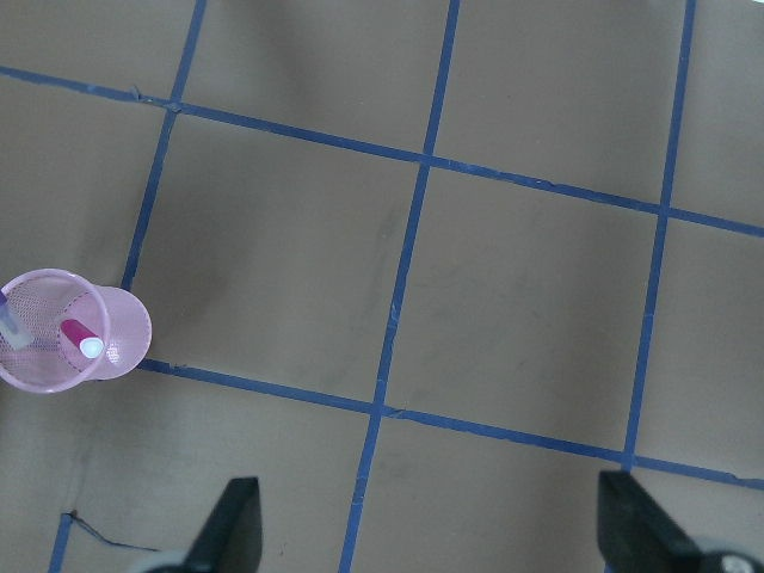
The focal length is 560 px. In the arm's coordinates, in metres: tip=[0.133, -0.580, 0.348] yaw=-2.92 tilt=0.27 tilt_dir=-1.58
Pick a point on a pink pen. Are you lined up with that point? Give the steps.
Pink pen: at (88, 349)
Spot straight below the gripper: (376, 409)
Error right in the image ≈ -0.204 m
Error up in the image ≈ 0.053 m
Image right, in the arm's axes = (cos(yaw), sin(yaw)) = (cos(-2.92), sin(-2.92)) = (-0.976, -0.220)
Image up, in the arm's axes = (-sin(yaw), cos(yaw)) = (0.220, -0.976)
Move = error right * image right + error up * image up = -0.204 * (-0.976, -0.220) + 0.053 * (0.220, -0.976) = (0.211, -0.007) m
New position = tip + move = (0.133, -0.580) + (0.211, -0.007) = (0.344, -0.587) m
Distance to move = sqrt(0.211^2 + (-0.007)^2) = 0.211 m
Lined up (within 0.02 m)? 0.211 >= 0.02, so no
